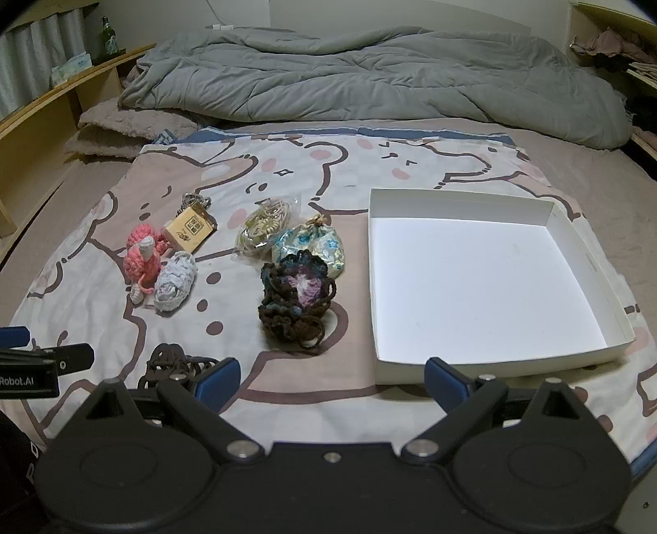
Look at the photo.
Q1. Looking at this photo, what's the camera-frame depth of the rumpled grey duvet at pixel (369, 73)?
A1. 76.0cm.

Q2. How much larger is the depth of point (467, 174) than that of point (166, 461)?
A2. 47.8cm.

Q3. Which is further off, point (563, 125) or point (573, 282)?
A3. Point (563, 125).

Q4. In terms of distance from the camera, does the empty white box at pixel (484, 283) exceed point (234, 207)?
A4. No.

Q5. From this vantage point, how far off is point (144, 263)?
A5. 34.2cm.

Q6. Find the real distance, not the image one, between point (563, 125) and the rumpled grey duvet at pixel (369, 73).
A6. 65.4cm.

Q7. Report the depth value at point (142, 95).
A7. 59.9cm.

